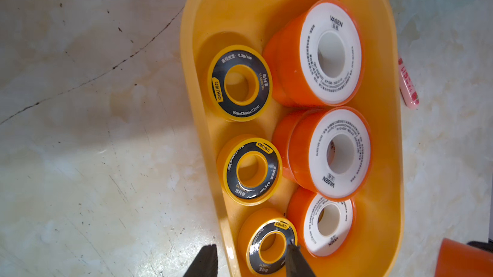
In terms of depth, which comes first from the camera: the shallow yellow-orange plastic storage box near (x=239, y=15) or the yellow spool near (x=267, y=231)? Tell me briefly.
The shallow yellow-orange plastic storage box is closest.

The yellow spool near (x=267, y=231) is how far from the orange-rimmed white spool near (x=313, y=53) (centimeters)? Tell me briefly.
Just about 13.8 cm.

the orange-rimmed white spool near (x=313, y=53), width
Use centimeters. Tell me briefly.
Probably around 7.3 cm.

